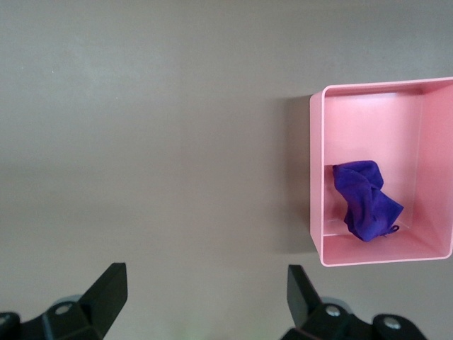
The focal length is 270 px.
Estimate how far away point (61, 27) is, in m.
0.50
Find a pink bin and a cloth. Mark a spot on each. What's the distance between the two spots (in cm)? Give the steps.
Pink bin: pixel (314, 177), depth: about 52.4 cm
Cloth: pixel (365, 198), depth: about 52.9 cm
Difference across the image: about 10.9 cm
Depth difference = 52.9 - 52.4 = 0.5 cm
Distance = sqrt(difference across the image^2 + depth difference^2) = sqrt(10.9^2 + 0.5^2) = 10.9 cm
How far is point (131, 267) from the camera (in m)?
0.61
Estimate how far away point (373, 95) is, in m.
0.53
